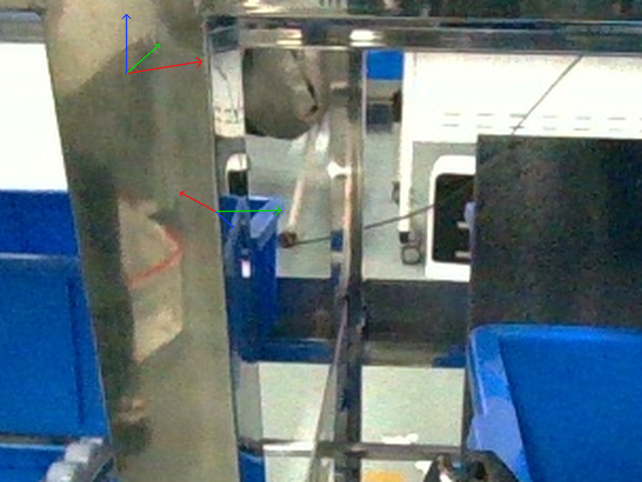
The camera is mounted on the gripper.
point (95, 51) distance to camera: 7.6 inches.
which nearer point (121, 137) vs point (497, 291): Point (121, 137).
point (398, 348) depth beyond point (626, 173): 21.9 inches.
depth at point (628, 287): 19.5 inches.
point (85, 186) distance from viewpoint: 8.4 inches.
